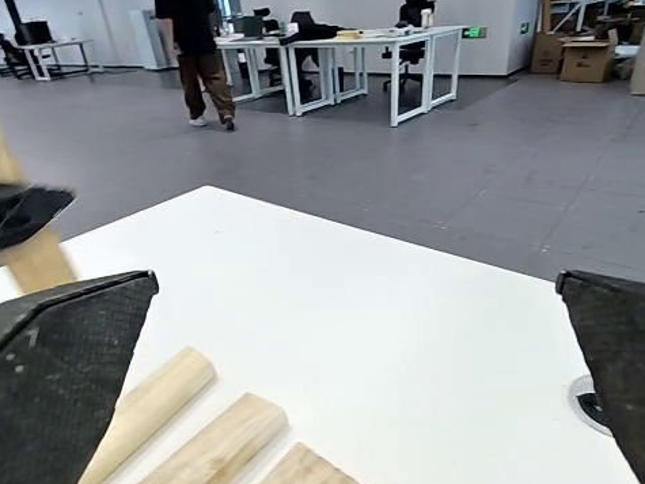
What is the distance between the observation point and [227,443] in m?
0.276

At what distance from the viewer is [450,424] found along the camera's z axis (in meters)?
0.290

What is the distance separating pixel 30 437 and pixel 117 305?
28 millimetres

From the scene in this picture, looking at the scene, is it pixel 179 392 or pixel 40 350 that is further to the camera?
pixel 179 392

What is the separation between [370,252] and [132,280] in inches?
16.91

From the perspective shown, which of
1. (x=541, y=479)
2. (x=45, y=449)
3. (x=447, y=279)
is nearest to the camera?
(x=45, y=449)

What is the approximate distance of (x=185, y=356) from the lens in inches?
14.21

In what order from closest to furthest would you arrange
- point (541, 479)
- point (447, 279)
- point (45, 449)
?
point (45, 449)
point (541, 479)
point (447, 279)

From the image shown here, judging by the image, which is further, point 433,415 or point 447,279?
point 447,279

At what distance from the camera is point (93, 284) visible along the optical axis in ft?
0.283

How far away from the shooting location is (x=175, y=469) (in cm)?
25.9

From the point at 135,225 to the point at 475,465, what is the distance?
0.609 metres

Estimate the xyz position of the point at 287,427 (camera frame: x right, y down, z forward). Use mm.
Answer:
(-26, 139, 308)

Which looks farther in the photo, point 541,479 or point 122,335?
point 541,479

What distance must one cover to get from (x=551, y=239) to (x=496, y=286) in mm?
1579

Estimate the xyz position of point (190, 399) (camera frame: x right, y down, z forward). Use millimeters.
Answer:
(-107, 128, 343)

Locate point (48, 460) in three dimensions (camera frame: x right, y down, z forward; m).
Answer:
(-0.044, 0.035, 0.069)

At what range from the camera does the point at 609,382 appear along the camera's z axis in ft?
0.238

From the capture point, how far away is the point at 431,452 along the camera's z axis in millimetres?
274

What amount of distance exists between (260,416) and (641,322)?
0.277 metres

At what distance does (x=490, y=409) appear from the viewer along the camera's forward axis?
0.294 meters

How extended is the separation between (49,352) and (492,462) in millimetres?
277

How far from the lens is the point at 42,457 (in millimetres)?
68
